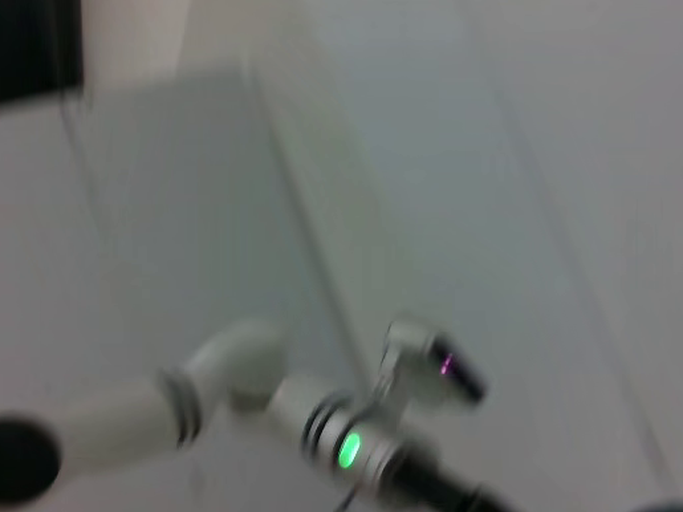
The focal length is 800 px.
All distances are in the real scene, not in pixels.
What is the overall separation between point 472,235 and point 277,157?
0.679 metres

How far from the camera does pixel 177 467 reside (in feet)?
4.659

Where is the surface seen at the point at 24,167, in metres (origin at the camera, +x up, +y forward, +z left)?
(0.157, 1.461, 0.564)

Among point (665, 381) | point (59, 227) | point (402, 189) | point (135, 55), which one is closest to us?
point (665, 381)

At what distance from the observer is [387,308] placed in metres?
1.237

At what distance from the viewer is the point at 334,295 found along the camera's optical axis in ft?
4.786

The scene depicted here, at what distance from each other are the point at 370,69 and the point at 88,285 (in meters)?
0.697

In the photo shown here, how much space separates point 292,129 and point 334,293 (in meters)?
0.304

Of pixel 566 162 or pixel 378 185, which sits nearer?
pixel 566 162

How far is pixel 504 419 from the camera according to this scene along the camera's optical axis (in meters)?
1.014

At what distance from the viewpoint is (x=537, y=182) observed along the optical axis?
80.0cm

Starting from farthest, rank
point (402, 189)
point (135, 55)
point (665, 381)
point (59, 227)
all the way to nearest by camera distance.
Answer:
point (135, 55)
point (59, 227)
point (402, 189)
point (665, 381)

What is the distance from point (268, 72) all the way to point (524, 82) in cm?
71.1

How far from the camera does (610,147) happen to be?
69.3 centimetres

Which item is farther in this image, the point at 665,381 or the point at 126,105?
the point at 126,105

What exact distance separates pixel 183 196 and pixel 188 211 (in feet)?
0.096

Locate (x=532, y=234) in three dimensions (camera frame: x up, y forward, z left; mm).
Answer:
(23, 835, -199)

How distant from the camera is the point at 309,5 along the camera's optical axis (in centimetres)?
116.0

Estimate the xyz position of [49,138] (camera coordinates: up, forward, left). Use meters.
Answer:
(0.211, 1.479, 0.526)

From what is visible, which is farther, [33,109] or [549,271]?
[33,109]

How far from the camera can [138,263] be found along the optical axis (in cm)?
146.9

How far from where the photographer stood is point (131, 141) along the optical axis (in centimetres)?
150.2

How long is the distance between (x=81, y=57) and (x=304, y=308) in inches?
74.68
